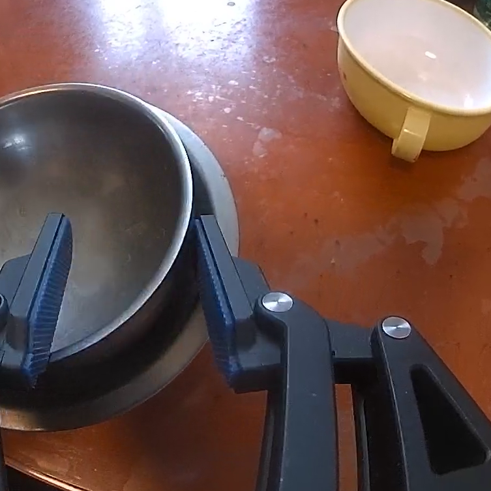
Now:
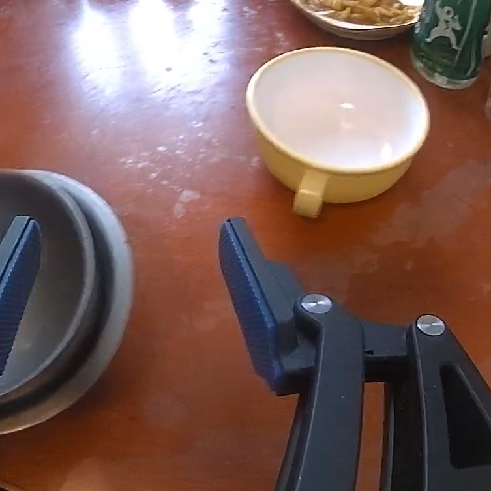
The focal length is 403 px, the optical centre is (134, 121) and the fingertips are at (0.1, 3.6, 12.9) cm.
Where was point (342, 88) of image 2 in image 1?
[425, 34]
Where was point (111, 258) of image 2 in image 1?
[206, 192]
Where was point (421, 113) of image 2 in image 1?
out of view
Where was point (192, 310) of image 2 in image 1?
[283, 264]
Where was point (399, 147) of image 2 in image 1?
[484, 98]
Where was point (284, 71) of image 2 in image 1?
[368, 9]
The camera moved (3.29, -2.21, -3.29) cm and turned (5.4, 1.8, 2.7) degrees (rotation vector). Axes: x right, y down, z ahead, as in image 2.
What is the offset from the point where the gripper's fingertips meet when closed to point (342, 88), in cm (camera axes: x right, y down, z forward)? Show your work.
In image 1: (425, 34)
Lens distortion: too large to triangulate
Depth by eye: about 24.5 cm
Right of the camera: about 14.0 cm
Down from the camera: about -2.2 cm
Offset = (right, down, depth) - fingertips = (14.0, -2.2, 24.5) - (0.1, 3.6, 12.9) = (13.9, -5.8, 11.6) cm
Would the fingertips close on that exact spot? no
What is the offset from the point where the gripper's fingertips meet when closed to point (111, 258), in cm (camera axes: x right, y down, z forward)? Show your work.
In image 1: (206, 192)
Lens distortion: small
Without the rotation = (206, 192) rotated by (-5.4, -1.8, -2.7) degrees = (199, 228)
Parallax in x = 199 - 111 = 88 px
Pixels from centre = 199 - 134 = 65 px
Depth = (focal length * move right - pixels from centre * move ahead) / parallax = (403 * 3.29 - 65 * (-3.29)) / 88 = (1325.87 - (-213.85)) / 88 = 1539.72 / 88 = 17.5 cm
Right of the camera: about -1.0 cm
Down from the camera: about 6.2 cm
Offset = (right, down, depth) - fingertips = (-1.0, 6.2, 17.5) - (0.1, 3.6, 12.9) = (-1.1, 2.6, 4.6) cm
Would the fingertips close on that exact spot? no
